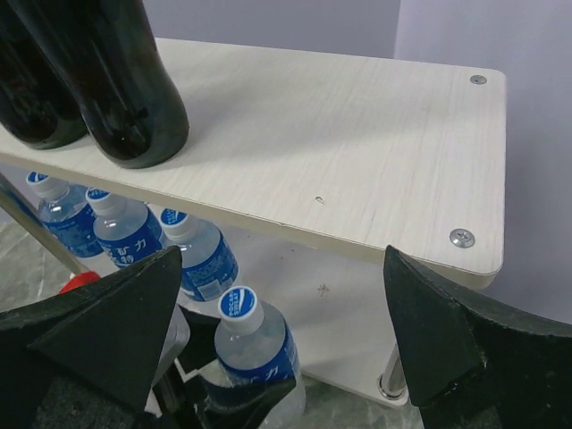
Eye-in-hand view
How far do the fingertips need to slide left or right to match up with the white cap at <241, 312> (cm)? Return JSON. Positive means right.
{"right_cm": -3.1}
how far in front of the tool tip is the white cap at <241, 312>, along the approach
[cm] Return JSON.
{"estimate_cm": 2.2}
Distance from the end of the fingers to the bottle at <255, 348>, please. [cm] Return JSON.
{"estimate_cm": 13.9}
